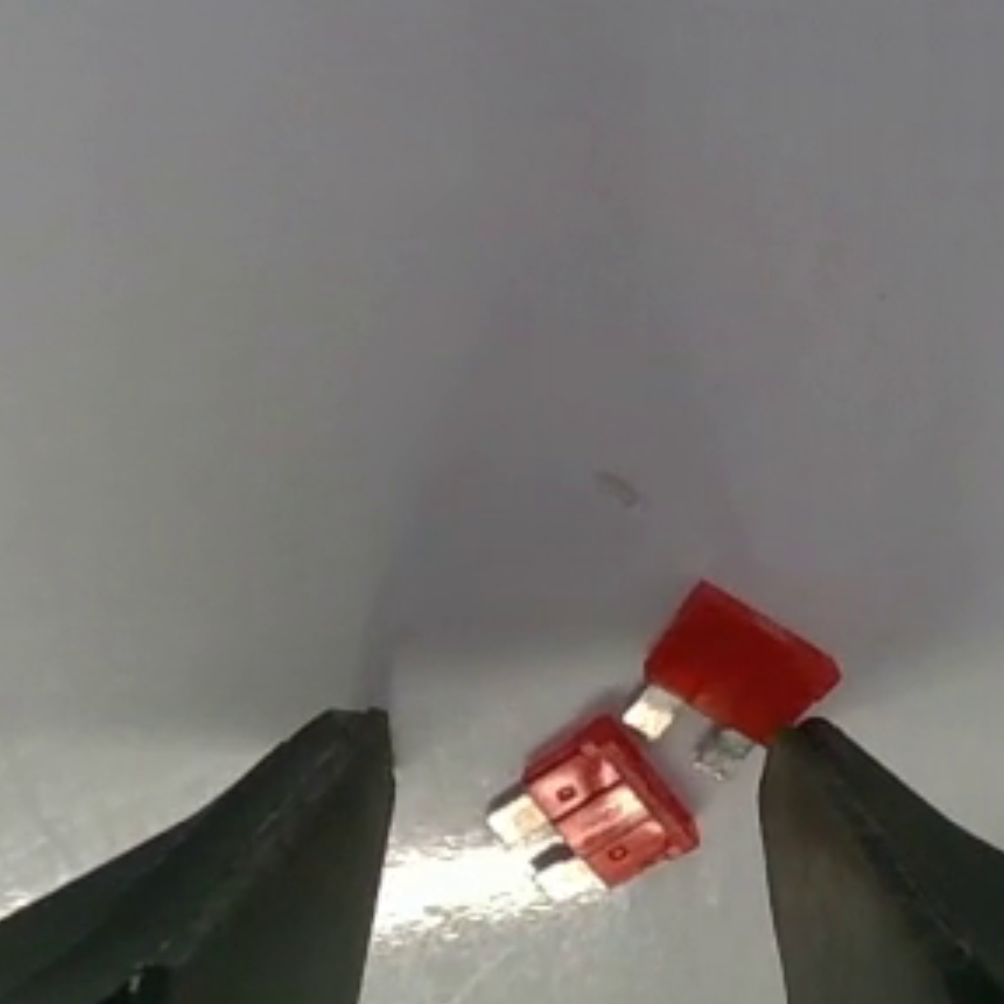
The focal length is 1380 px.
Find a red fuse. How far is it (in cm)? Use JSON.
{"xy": [596, 816], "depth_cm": 15.7}
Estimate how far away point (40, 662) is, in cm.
14.6
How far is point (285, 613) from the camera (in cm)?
14.7
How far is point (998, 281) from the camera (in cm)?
14.2
